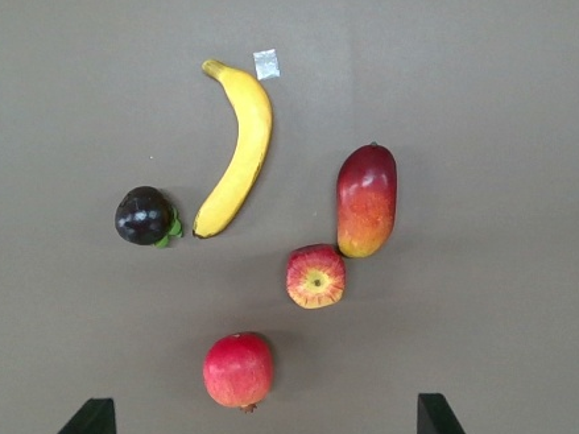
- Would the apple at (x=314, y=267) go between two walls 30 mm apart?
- no
